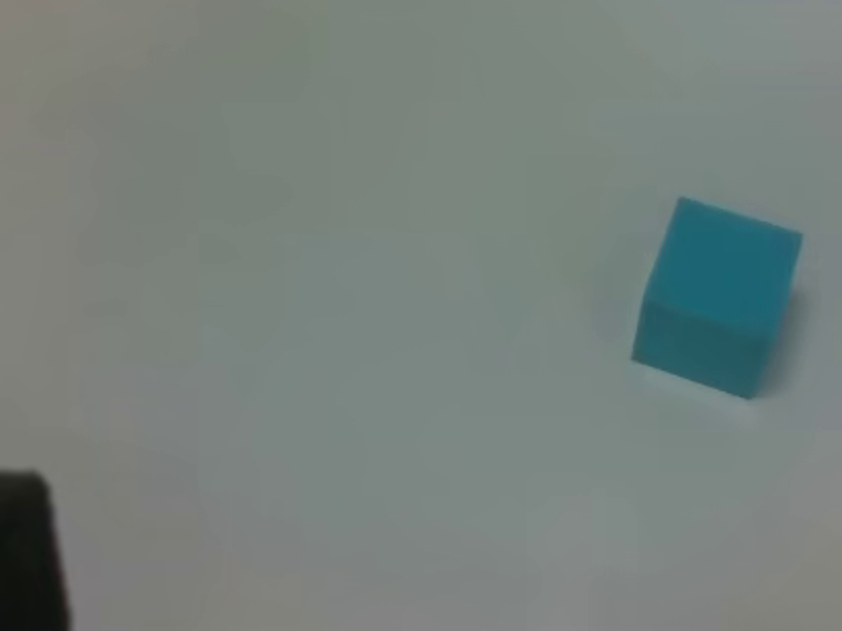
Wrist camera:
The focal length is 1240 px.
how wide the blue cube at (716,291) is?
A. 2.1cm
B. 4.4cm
B
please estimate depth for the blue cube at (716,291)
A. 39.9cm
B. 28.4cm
A
